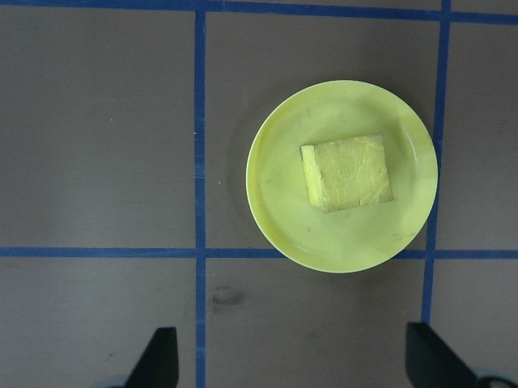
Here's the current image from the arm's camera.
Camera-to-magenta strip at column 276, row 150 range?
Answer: I can't spot any magenta strip.
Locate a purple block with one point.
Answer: I don't see a purple block.
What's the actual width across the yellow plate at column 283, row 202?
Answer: Roughly 0.186 meters.
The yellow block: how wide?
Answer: Roughly 0.076 meters.
